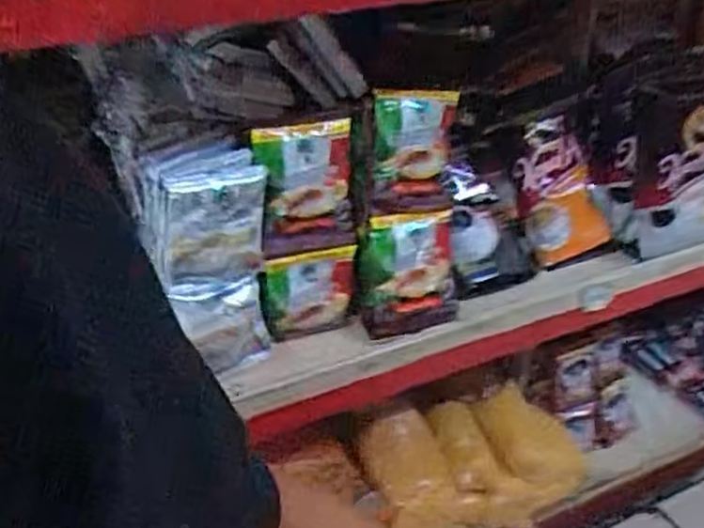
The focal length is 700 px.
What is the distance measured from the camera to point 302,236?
2.130 ft

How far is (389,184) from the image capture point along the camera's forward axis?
2.147ft

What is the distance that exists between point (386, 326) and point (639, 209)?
343mm

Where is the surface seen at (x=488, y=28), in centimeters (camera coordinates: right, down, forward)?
(13.2, -22.8, 68.2)

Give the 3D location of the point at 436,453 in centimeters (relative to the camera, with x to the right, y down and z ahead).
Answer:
(11.5, 25.7, 95.5)

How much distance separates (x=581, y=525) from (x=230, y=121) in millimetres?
805

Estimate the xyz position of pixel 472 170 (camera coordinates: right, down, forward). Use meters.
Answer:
(0.142, -0.110, 0.831)

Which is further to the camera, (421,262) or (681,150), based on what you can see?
(681,150)

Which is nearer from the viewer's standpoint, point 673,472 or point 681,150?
point 681,150

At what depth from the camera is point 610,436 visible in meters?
1.131

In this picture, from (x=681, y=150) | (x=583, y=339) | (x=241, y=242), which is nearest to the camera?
(x=241, y=242)

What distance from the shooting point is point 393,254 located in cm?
67.3

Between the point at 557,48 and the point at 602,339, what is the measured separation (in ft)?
1.803

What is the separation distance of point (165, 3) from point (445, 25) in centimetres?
30.0

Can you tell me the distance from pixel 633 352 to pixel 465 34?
81.2cm

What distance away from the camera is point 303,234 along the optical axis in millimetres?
649

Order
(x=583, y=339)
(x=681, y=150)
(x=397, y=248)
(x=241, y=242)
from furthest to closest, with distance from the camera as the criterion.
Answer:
(x=583, y=339), (x=681, y=150), (x=397, y=248), (x=241, y=242)

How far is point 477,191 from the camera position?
790 millimetres

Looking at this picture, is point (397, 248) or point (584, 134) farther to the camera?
point (584, 134)

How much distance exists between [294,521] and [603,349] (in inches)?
35.24

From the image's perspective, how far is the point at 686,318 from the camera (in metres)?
1.248

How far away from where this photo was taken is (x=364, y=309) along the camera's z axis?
69.5 cm

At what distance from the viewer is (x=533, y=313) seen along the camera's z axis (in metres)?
0.761
